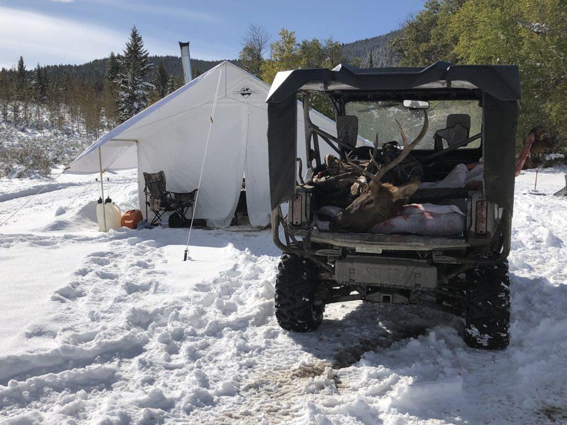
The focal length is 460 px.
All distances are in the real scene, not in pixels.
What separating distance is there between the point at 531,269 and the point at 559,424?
10.9 feet

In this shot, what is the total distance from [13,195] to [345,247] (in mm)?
14482

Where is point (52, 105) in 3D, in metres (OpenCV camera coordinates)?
(-19.29, -8.99, 38.00)

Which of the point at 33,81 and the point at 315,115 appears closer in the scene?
the point at 315,115

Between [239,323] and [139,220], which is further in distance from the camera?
[139,220]

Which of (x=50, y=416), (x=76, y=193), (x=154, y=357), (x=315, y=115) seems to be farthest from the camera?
(x=76, y=193)

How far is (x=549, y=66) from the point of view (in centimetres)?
2554

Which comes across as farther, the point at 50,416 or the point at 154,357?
the point at 154,357

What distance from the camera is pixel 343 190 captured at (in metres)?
4.07

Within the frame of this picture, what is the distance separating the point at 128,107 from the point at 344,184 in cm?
4253

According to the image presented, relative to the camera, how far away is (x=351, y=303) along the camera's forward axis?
5.01m

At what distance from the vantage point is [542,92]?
26.8m

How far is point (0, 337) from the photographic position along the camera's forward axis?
354 centimetres

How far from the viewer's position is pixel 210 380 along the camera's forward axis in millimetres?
3215

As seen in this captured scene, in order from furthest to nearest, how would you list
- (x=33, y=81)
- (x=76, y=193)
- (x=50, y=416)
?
1. (x=33, y=81)
2. (x=76, y=193)
3. (x=50, y=416)

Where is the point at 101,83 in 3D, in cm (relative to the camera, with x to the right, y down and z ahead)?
(-2826, -2010, 7077)

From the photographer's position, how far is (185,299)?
15.8ft

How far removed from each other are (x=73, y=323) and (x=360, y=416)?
263 cm

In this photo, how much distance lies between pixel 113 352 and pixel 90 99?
41.1 meters

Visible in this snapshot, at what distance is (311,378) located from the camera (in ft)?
10.7

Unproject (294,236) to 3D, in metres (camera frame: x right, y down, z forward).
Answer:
(0.09, 0.20, 3.88)

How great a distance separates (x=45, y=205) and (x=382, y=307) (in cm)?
1095

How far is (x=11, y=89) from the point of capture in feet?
122
